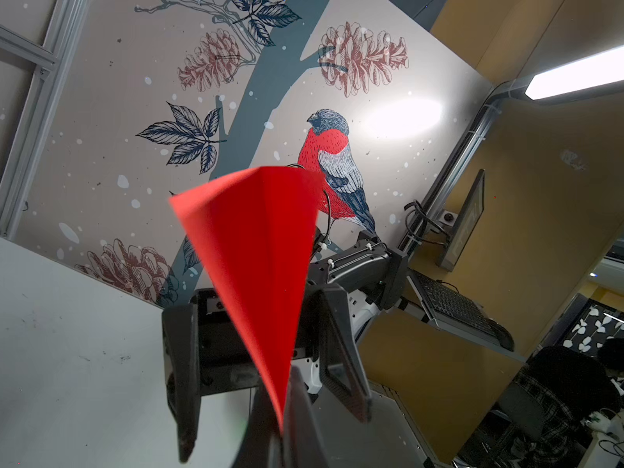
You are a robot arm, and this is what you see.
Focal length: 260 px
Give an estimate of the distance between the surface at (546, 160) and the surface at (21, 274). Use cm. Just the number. 145.8
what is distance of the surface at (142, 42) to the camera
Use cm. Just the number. 59.0
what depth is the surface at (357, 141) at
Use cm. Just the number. 74.9
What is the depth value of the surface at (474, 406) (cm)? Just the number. 111.6
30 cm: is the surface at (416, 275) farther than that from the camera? yes
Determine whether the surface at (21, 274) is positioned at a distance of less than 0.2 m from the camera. no
